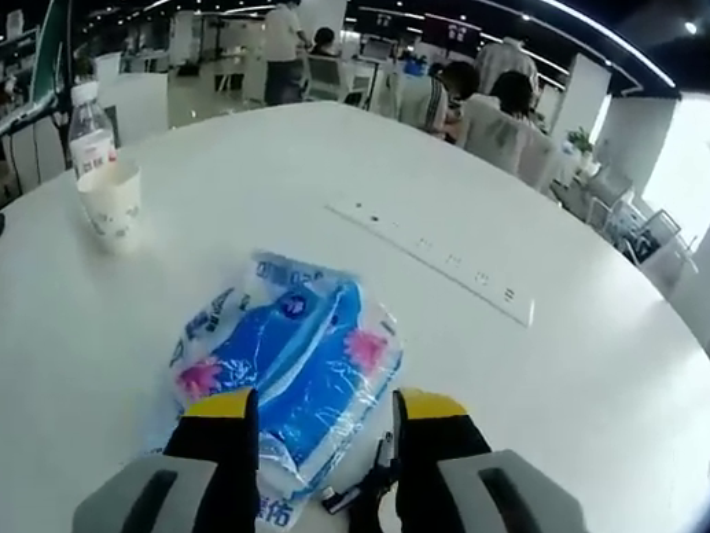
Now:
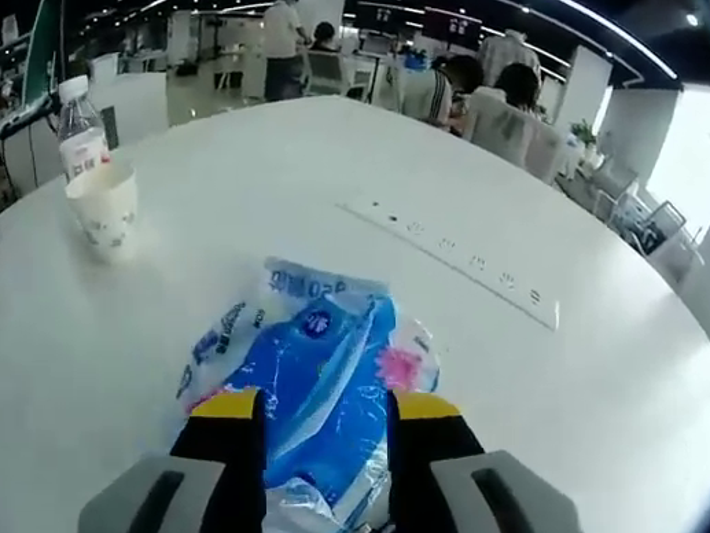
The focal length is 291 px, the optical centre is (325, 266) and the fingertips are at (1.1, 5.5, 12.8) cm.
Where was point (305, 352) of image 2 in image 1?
[282, 330]
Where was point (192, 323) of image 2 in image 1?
[186, 305]
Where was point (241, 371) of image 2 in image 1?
[225, 345]
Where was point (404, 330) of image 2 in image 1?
[370, 313]
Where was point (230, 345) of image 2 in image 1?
[218, 324]
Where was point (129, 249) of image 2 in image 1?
[132, 240]
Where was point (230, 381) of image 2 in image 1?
[216, 353]
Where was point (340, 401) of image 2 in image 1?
[307, 369]
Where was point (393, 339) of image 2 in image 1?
[361, 323]
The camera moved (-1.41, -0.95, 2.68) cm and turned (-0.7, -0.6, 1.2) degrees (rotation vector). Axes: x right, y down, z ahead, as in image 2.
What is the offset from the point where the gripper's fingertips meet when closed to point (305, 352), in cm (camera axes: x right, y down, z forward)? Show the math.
Match in image 1: (282, 330)
Lens distortion: small
Without the rotation = (282, 330) rotated by (0.7, 0.6, -1.2) degrees = (287, 327)
Shift in y = 327 − 352 = -25 px
Pixels from centre = 327 − 266 = 61 px
Depth = (focal length × move down − pixels from centre × move ahead) ÷ shift = (291 × (-0.95) − 61 × 2.68) ÷ (-25) = (-276.45 − 163.48) ÷ (-25) = -439.93 ÷ (-25) = 17.6 cm
Right of the camera ≈ -1.2 cm
Down from the camera ≈ 5.4 cm
From the fingertips = (right, down, depth) − fingertips = (-1.2, 5.4, 17.6) − (1.1, 5.5, 12.8) = (-2.3, -0.1, 4.8) cm
Between the fingers? no
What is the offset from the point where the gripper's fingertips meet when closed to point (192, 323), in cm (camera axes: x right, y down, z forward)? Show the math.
Match in image 1: (186, 305)
Lens distortion: small
Without the rotation = (186, 305) rotated by (0.7, 0.6, -1.2) degrees = (191, 304)
Shift in y = 304 − 323 = -19 px
Pixels from centre = 304 − 266 = 38 px
Depth = (focal length × move down − pixels from centre × move ahead) ÷ shift = (291 × (-0.95) − 38 × 2.68) ÷ (-19) = (-276.45 − 101.84) ÷ (-19) = -378.29 ÷ (-19) = 19.9 cm
Right of the camera ≈ -9.9 cm
Down from the camera ≈ 4.3 cm
From the fingertips = (right, down, depth) − fingertips = (-9.9, 4.3, 19.9) − (1.1, 5.5, 12.8) = (-11.0, -1.2, 7.1) cm
Between the fingers? no
